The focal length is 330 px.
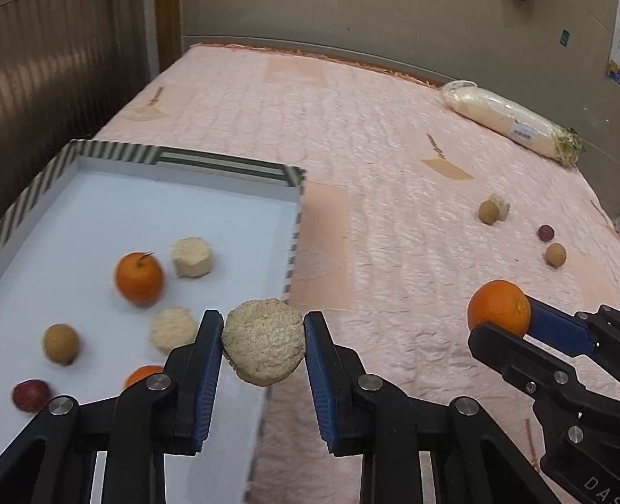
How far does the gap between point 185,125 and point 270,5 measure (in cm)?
51.6

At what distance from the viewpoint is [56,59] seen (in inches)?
12.49

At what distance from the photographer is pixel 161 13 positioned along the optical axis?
0.536m

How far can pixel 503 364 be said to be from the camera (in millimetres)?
118

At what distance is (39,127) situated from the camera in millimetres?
331

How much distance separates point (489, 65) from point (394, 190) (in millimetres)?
685

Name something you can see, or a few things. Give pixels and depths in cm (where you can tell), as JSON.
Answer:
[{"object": "brown fruit", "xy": [487, 212], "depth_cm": 31.3}, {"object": "pink quilted bed", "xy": [399, 195], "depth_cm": 31.8}, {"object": "wrapped cabbage", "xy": [510, 124], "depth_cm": 47.1}, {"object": "pale beige rough round fruit", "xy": [264, 347], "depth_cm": 10.5}, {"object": "striped tray", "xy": [181, 159], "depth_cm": 25.1}, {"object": "dark red fruit", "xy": [546, 232]}]

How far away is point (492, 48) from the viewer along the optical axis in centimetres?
63.6

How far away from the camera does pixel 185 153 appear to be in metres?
0.248

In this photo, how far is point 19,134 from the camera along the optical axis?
29.2 centimetres

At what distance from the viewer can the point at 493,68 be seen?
676 millimetres

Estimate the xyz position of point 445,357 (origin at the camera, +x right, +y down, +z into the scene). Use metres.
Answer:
(0.098, 0.074, 0.210)

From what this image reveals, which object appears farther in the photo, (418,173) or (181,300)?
(418,173)

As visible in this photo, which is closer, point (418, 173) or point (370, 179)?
point (370, 179)

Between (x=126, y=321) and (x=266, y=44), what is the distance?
741 mm

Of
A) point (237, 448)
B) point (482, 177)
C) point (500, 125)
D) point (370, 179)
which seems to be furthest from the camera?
point (500, 125)

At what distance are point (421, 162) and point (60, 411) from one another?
15.76 inches

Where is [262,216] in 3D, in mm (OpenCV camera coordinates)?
(-38, -29, 261)
